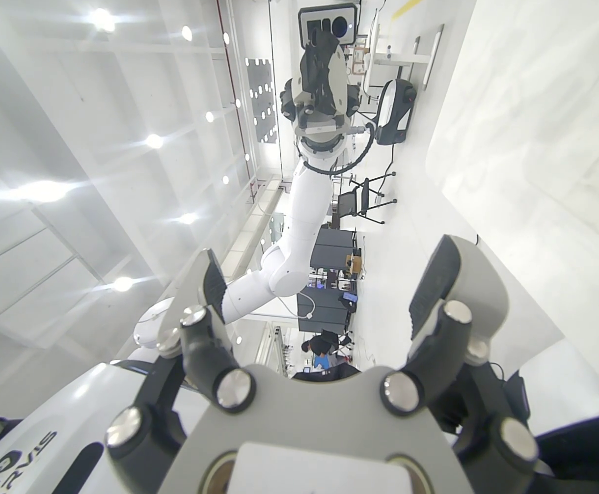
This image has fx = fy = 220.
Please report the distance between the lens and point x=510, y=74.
Close to 0.230 meters.
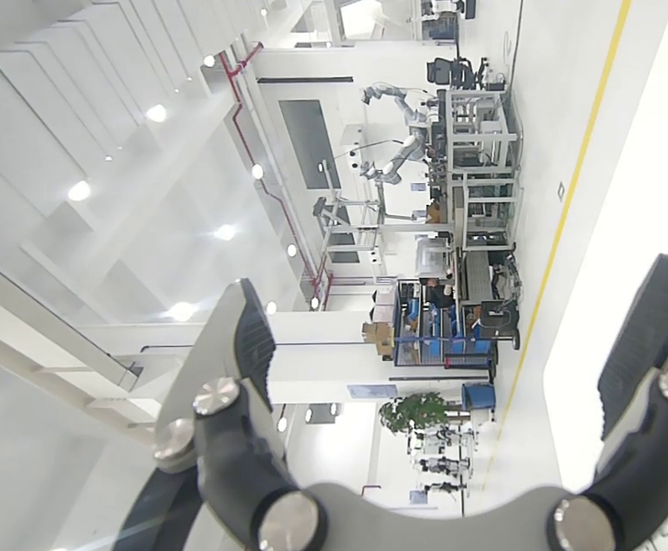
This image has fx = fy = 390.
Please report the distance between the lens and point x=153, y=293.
Close to 5.549 meters.
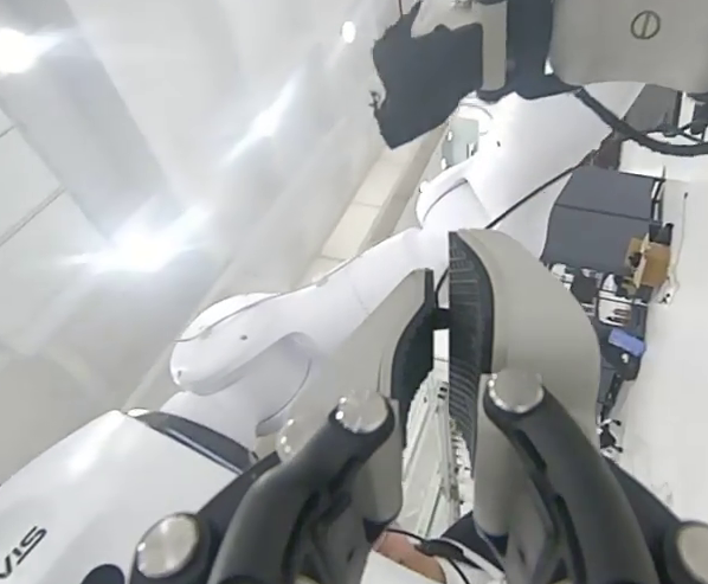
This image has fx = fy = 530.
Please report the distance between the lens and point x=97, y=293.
Close to 4.790 meters.
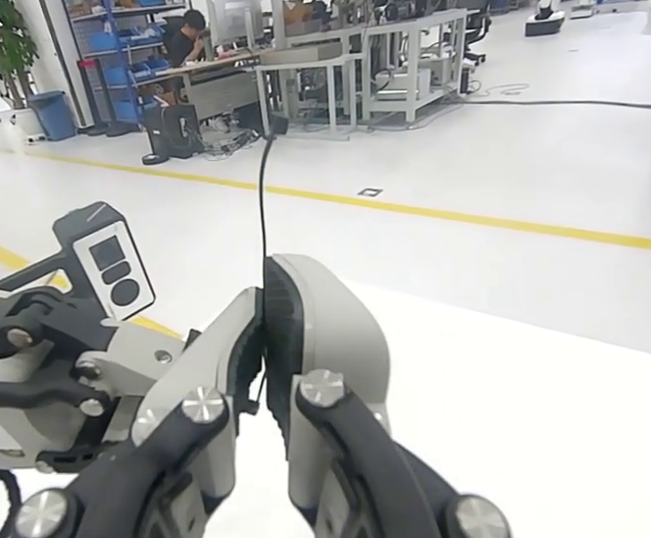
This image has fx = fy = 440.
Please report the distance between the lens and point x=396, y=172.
Close to 3.107 meters.
